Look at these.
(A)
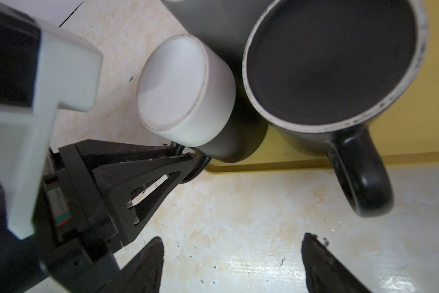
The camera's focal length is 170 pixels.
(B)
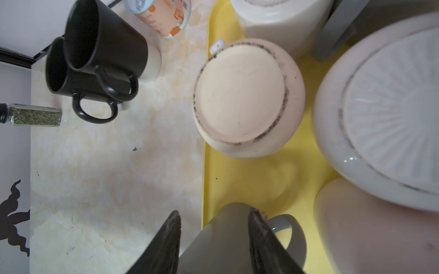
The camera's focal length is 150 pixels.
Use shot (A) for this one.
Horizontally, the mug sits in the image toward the right.
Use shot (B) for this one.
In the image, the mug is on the left.
